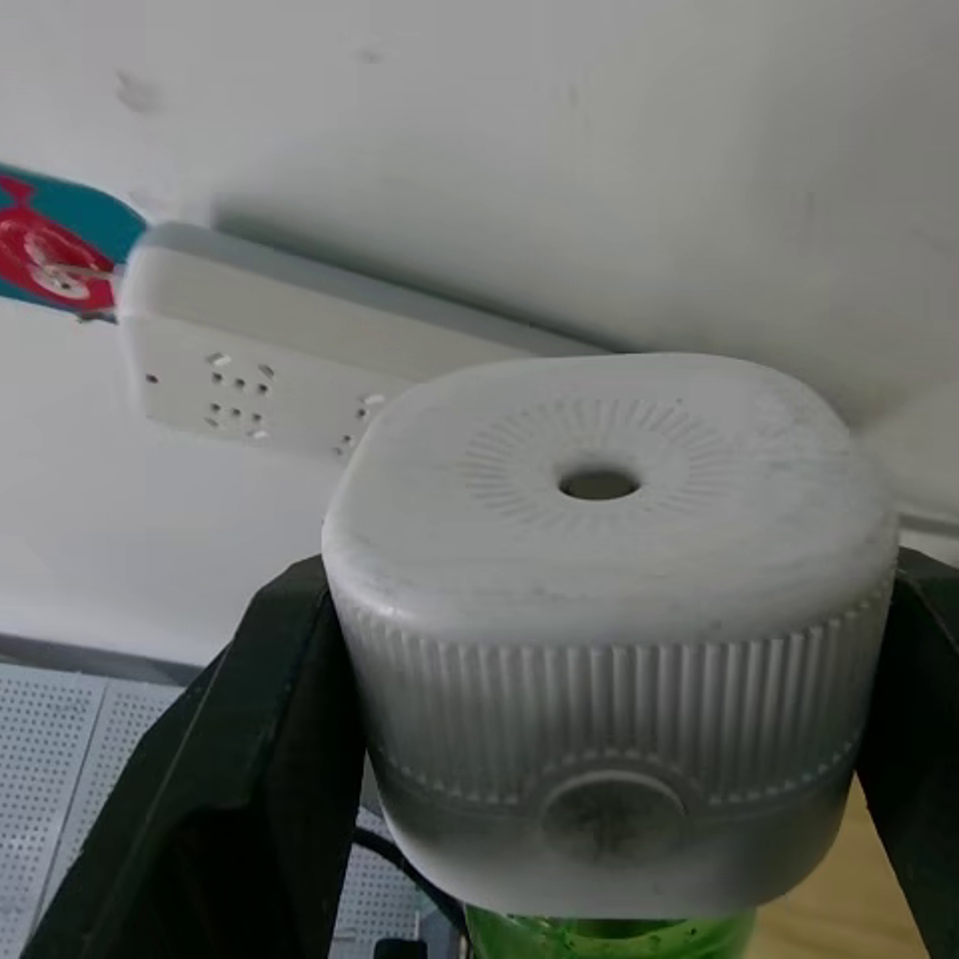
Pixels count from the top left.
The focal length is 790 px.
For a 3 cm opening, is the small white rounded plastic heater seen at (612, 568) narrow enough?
No
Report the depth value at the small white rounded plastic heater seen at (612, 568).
About 66 mm
